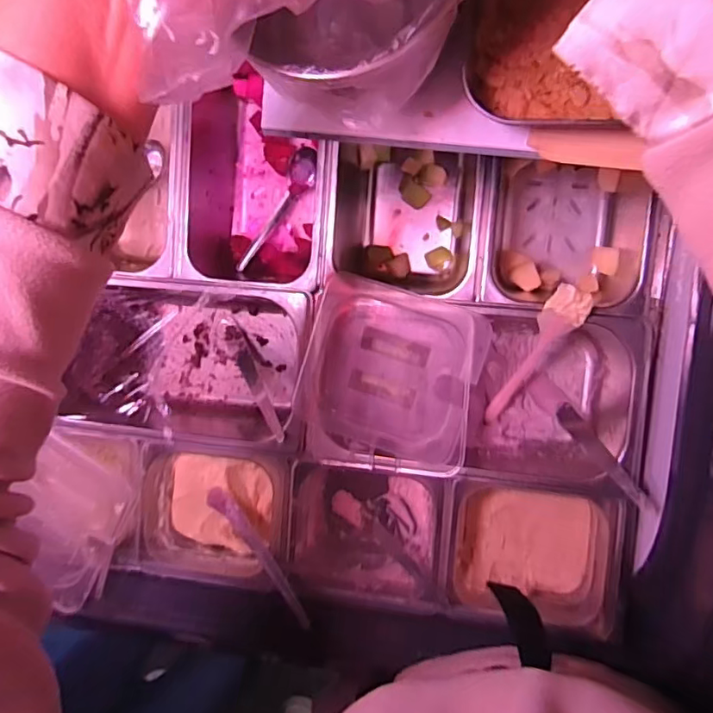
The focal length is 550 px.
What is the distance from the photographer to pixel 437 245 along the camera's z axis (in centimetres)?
64.1

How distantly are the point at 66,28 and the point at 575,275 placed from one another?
539mm

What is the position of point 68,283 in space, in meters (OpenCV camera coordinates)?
(-0.113, -0.029, 0.217)

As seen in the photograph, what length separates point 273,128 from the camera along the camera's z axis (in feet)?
1.323

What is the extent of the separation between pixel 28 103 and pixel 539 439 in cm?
59.4

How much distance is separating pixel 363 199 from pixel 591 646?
0.555m

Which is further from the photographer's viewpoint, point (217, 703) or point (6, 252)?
point (217, 703)

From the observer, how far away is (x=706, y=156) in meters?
0.154

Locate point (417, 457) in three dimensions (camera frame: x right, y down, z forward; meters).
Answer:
(0.065, 0.105, 0.576)

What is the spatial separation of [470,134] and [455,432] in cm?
29.3

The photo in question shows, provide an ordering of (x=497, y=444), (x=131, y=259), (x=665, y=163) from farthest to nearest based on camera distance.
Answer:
(x=131, y=259) → (x=497, y=444) → (x=665, y=163)

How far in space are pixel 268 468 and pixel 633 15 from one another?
53.9 cm

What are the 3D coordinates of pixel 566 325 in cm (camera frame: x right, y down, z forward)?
(20.5, -3.1, 52.6)

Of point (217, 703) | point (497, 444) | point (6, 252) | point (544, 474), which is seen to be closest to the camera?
point (6, 252)

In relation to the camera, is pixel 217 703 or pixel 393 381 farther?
pixel 217 703

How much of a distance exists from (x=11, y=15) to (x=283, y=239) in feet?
1.578

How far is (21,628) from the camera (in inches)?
8.95

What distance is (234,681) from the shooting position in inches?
42.62

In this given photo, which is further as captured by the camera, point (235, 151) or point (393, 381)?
point (235, 151)

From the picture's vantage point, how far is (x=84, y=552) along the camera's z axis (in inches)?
24.51

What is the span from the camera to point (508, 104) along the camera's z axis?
356 mm

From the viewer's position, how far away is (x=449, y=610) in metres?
0.596

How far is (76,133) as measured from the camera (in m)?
0.201
